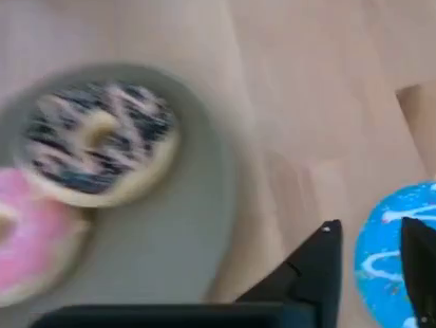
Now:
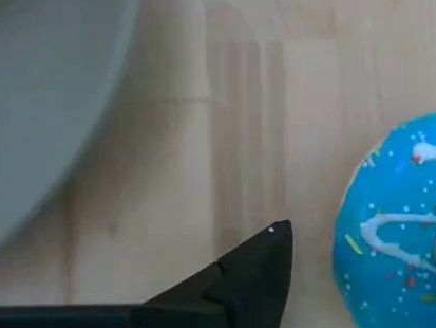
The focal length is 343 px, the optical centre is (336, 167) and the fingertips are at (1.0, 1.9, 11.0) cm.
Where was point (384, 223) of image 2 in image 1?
[374, 260]
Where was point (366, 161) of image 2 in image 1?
[361, 228]
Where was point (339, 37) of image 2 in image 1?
[341, 157]
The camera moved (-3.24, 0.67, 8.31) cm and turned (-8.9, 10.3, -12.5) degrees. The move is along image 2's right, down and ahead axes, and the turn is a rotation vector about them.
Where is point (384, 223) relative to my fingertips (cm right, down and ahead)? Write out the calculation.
Same point in image 1: (374, 260)
Lens distortion: small
With the camera's turn undone = (374, 260) rotated by (8.9, -10.3, 12.5) degrees = (298, 204)
Disparity in x = 298 − 384 = -86 px
Pixels from centre = 298 − 336 = -38 px
Depth = (focal length × move right − pixels from centre × move ahead) ÷ disparity = (343 × (-3.24) − (-38) × 8.31) ÷ (-86) = (-1111.32 − (-315.78)) ÷ (-86) = -795.54 ÷ (-86) = 9.3 cm
Right of the camera = (x − centre x) × depth ÷ focal length = (384 − 336) × 9.3 ÷ 343 = 1.3 cm
Down from the camera = (y − centre y) × depth ÷ focal length = (223 − 167) × 9.3 ÷ 343 = 1.5 cm
From the fingertips = (right, down, depth) − fingertips = (1.3, 1.5, 9.3) − (1.0, 1.9, 11.0) = (0.3, -0.4, -1.7) cm
Between the fingers? yes
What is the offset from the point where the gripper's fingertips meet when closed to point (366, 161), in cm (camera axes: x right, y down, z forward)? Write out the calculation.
Same point in image 1: (361, 228)
Lens distortion: small
With the camera's turn undone = (361, 228) rotated by (8.9, -10.3, 12.5) degrees = (292, 172)
Disparity in x = 292 − 366 = -74 px
Pixels from centre = 292 − 336 = -44 px
Depth = (focal length × move right − pixels from centre × move ahead) ÷ disparity = (343 × (-3.24) − (-44) × 8.31) ÷ (-74) = (-1111.32 − (-365.64)) ÷ (-74) = -745.68 ÷ (-74) = 10.1 cm
Right of the camera = (x − centre x) × depth ÷ focal length = (366 − 336) × 10.1 ÷ 343 = 0.9 cm
Down from the camera = (y − centre y) × depth ÷ focal length = (161 − 167) × 10.1 ÷ 343 = -0.2 cm
From the fingertips = (right, down, depth) − fingertips = (0.9, -0.2, 10.1) − (1.0, 1.9, 11.0) = (-0.1, -2.1, -0.9) cm
Between the fingers? no
